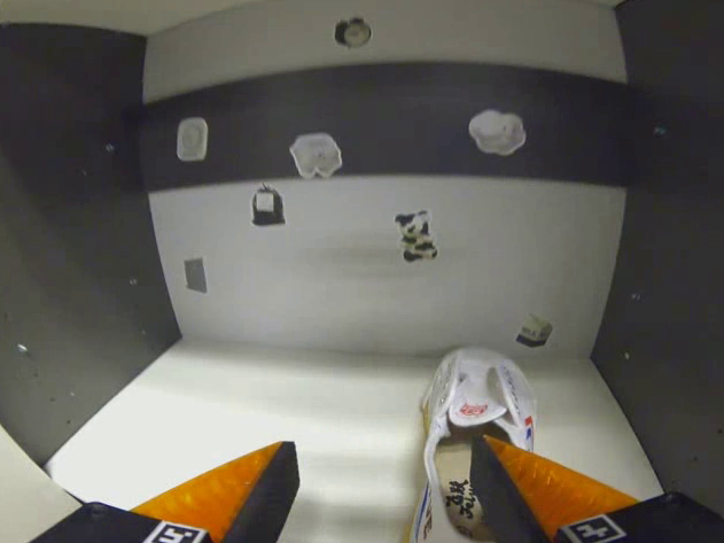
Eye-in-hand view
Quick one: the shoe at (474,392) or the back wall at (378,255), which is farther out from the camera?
The back wall

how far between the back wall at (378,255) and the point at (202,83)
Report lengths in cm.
27.8 cm

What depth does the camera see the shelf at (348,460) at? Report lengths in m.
0.242 m

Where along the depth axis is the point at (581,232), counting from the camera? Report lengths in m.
0.304 m

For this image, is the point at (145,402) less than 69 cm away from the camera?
Yes

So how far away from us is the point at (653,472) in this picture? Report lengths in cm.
17.3 cm

